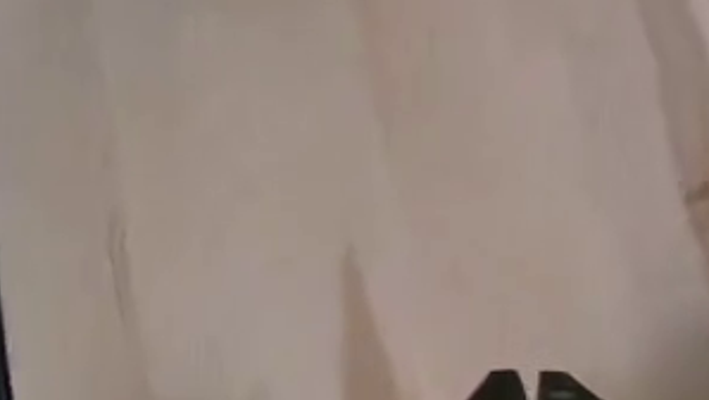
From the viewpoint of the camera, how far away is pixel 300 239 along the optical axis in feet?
0.74

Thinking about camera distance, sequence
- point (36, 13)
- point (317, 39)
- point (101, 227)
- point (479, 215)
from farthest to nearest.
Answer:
point (36, 13), point (101, 227), point (317, 39), point (479, 215)

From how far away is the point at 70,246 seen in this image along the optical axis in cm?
26.3

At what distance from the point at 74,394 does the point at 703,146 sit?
19.9cm

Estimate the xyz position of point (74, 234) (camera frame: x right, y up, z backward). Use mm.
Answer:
(-88, -12, -263)

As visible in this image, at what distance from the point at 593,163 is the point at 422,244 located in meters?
0.05

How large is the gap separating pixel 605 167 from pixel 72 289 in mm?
170

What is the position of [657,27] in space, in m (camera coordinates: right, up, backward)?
(0.078, 0.044, -0.195)

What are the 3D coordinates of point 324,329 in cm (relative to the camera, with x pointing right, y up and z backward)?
(-0.8, -3.6, -21.8)

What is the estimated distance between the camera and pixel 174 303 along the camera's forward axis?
0.24m

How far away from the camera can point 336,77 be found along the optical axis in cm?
23.3

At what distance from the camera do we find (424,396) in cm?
20.1

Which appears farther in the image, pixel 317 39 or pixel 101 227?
pixel 101 227

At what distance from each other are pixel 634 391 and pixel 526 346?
0.095ft

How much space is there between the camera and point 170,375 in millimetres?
236

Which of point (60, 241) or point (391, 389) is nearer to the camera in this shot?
point (391, 389)

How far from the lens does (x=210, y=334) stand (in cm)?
23.3

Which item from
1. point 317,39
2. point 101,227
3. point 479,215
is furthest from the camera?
point 101,227

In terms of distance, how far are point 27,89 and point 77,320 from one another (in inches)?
3.32

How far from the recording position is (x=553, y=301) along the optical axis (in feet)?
0.63

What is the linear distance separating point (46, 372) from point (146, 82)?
0.320 ft

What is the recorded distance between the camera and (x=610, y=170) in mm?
192

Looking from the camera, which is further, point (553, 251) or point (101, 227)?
point (101, 227)
